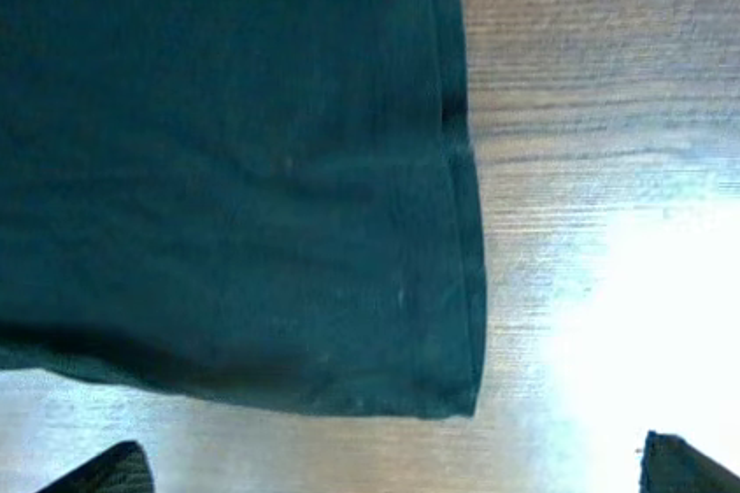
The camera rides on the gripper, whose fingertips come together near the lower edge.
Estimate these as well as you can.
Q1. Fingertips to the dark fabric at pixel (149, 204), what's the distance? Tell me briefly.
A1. About 18.1 centimetres.

